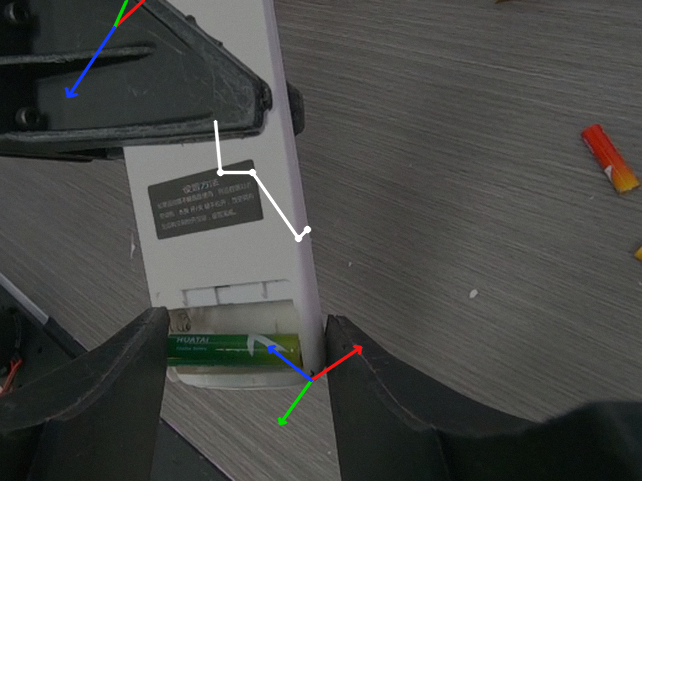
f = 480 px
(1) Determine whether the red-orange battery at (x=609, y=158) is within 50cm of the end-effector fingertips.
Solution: yep
